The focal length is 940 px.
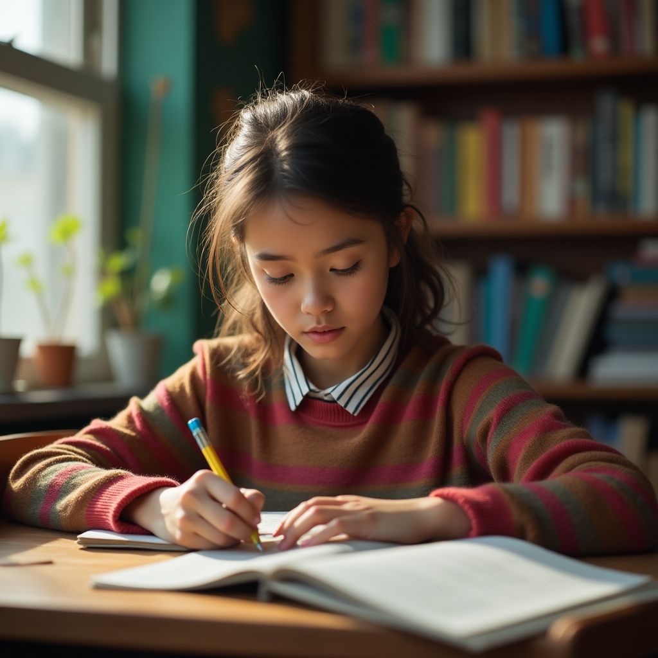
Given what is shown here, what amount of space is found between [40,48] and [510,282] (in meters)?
1.35

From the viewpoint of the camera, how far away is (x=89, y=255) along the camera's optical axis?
2.21 m

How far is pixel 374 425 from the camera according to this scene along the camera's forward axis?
1287mm

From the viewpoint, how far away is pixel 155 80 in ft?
7.37

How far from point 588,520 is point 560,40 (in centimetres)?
195

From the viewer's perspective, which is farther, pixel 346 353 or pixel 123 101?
pixel 123 101

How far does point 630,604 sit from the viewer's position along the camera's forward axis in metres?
0.71

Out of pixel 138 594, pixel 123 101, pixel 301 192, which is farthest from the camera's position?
pixel 123 101

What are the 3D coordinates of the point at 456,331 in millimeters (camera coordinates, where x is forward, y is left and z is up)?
(2531, -345, -6)

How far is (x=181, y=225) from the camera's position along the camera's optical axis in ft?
7.30

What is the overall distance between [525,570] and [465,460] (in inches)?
20.0

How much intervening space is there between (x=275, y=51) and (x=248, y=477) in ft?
5.68

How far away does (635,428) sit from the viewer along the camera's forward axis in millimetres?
2514

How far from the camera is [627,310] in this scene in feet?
8.15

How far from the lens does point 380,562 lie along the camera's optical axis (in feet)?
2.34

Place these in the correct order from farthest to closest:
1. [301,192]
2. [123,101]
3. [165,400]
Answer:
[123,101] > [165,400] > [301,192]

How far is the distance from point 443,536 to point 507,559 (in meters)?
0.14

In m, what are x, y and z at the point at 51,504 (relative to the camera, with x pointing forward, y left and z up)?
(1.08, 0.32, -0.20)

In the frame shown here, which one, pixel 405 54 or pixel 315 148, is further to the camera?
pixel 405 54

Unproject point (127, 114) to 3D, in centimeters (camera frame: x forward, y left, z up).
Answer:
(229, 49, 52)

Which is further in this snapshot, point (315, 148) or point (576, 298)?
point (576, 298)

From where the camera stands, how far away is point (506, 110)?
2812 mm

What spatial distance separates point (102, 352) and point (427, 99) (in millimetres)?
1297
